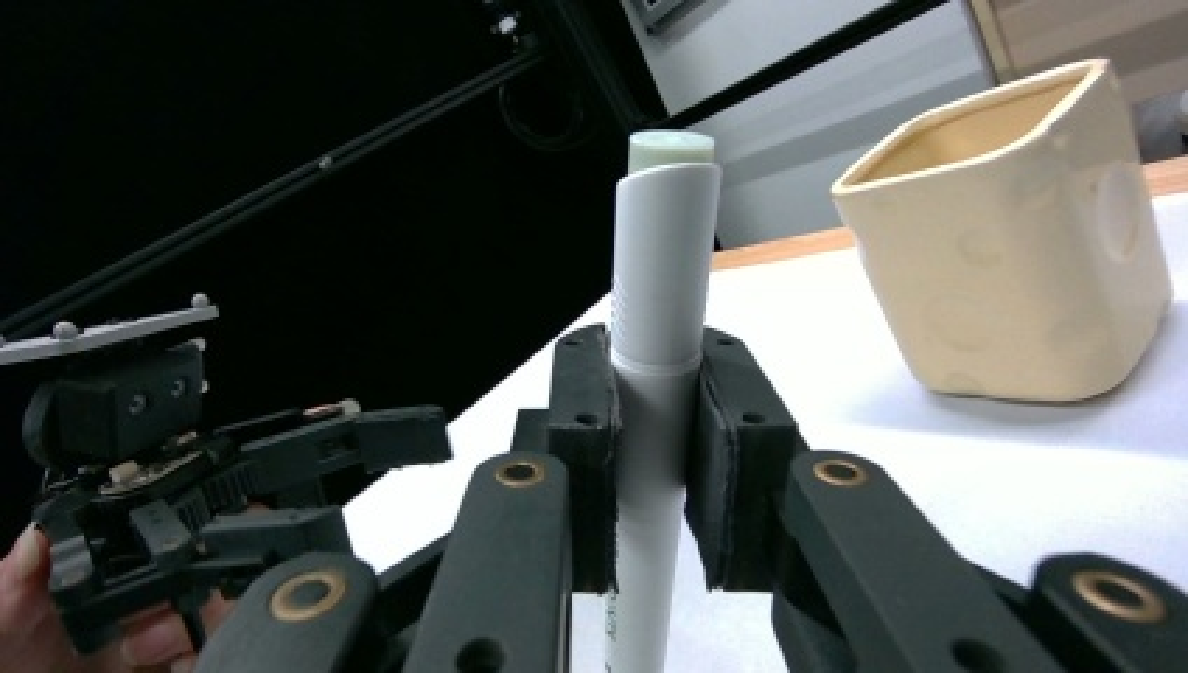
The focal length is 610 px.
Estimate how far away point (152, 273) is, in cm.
113.2
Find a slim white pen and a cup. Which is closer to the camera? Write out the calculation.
Slim white pen: pixel (665, 197), depth ≈ 7.6 cm
Cup: pixel (996, 211), depth ≈ 20.3 cm
Depths: 7.6 < 20.3
Closer: slim white pen
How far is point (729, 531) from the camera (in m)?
0.07
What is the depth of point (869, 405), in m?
0.30
